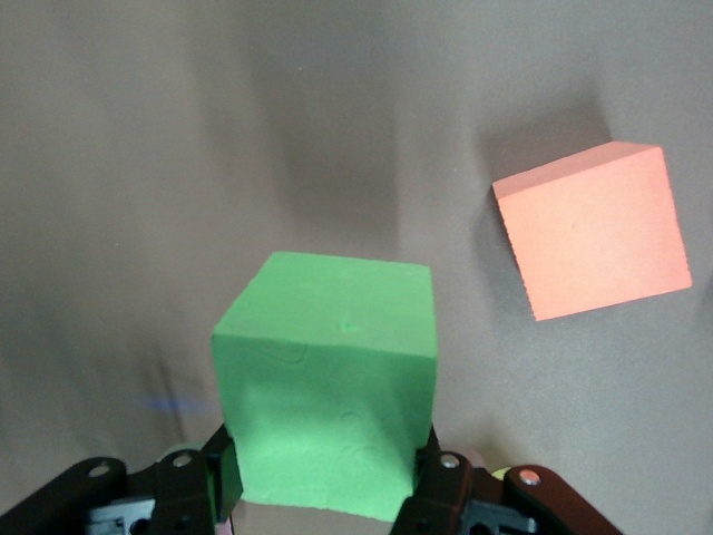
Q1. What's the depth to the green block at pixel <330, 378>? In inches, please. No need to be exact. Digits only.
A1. 5

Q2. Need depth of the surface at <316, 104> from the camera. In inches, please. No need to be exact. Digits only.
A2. 9

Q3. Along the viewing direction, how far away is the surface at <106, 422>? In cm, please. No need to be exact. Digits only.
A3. 36

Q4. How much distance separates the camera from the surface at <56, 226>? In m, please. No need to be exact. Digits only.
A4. 0.31

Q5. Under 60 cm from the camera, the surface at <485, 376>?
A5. yep

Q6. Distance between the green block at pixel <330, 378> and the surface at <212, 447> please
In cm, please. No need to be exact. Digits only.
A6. 4

